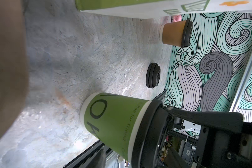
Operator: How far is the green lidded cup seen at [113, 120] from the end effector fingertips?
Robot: 0.047 m
